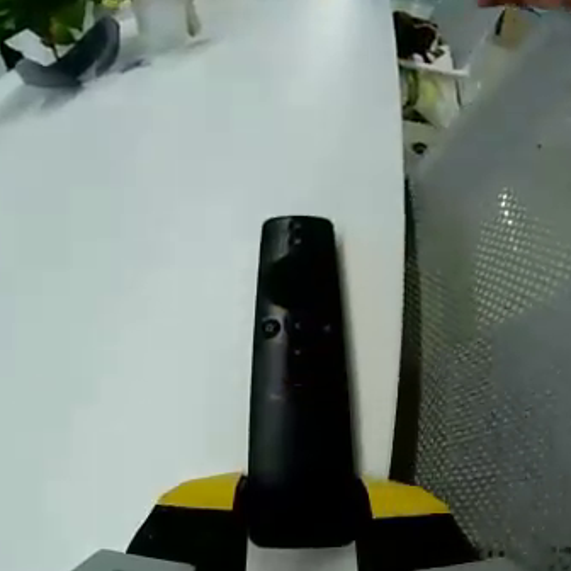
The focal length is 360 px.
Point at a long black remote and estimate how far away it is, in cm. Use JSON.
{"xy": [305, 490], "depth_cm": 10.1}
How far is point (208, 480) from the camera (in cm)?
9.7
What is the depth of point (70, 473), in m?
0.119
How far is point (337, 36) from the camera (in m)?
0.449
